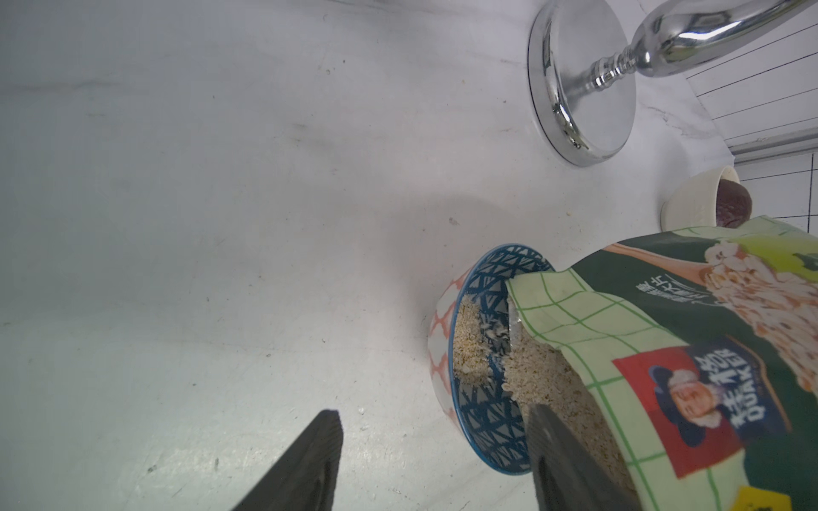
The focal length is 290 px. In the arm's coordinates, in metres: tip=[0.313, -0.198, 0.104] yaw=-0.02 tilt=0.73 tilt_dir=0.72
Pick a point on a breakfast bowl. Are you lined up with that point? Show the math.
Breakfast bowl: pixel (482, 274)
Where the gripper would land, going straight down: (337, 346)
Gap right in the picture ≈ 0.077 m
Gap up in the picture ≈ 0.040 m
Picture right, in the arm's axes = (cos(yaw), sin(yaw)) = (cos(-0.02), sin(-0.02)) = (1.000, -0.020)
Picture up, in the arm's axes = (-sin(yaw), cos(yaw)) = (0.020, 1.000)
Move = gap right * picture right + gap up * picture up = 0.077 * (1.000, -0.020) + 0.040 * (0.020, 1.000) = (0.078, 0.038) m
Target = tip + move = (0.313, -0.198) + (0.078, 0.038) = (0.391, -0.160) m
Length of the move = sqrt(0.078^2 + 0.038^2) = 0.087 m
Lined up (within 0.02 m)? 0.087 >= 0.02, so no
